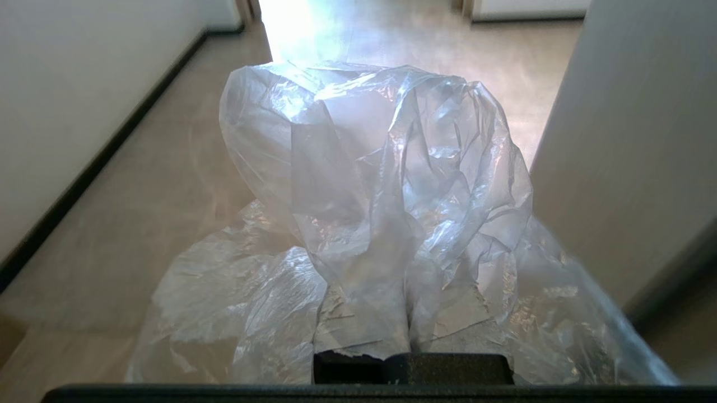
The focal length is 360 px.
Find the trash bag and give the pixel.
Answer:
[387,168]

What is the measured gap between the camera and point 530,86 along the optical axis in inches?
54.72

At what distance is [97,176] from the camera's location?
1202 mm

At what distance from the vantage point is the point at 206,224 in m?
1.021

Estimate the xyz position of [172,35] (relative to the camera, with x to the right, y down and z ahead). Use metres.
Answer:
(-0.843, -0.758, 1.625)

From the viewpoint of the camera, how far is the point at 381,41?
1.749 metres

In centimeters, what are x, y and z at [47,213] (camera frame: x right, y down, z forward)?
(-90.0, 2.8, 103.9)

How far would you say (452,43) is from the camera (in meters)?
1.676

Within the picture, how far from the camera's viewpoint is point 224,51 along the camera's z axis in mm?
1798

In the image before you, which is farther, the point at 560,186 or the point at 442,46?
the point at 442,46

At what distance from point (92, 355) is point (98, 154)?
71.6 centimetres

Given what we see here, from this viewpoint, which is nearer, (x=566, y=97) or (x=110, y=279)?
(x=566, y=97)

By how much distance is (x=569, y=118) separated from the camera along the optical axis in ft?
0.922

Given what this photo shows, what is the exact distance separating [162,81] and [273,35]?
2.049ft

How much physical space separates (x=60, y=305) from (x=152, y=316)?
25.4 centimetres

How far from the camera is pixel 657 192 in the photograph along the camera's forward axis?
18.2 cm

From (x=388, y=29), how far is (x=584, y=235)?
5.975 ft

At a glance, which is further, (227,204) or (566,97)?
(227,204)
